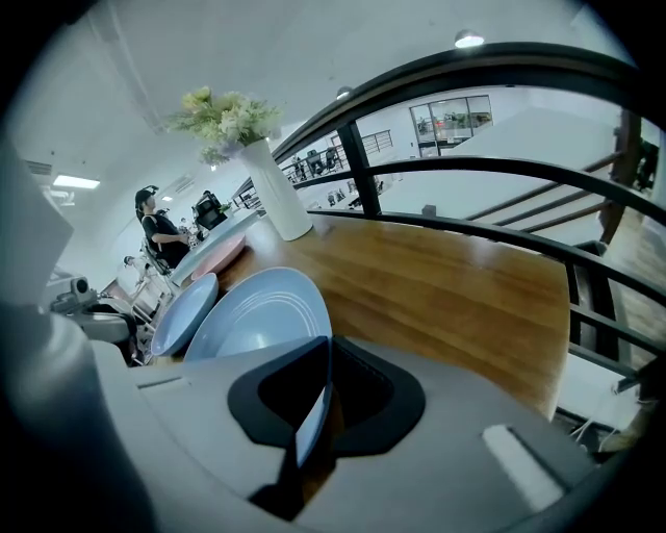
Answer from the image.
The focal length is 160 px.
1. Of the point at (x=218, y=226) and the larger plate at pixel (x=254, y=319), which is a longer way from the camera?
The point at (x=218, y=226).
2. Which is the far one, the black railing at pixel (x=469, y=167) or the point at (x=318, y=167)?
The point at (x=318, y=167).
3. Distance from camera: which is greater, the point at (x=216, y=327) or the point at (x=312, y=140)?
The point at (x=312, y=140).
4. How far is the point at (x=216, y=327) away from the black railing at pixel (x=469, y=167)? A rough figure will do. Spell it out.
Fifty-four centimetres.
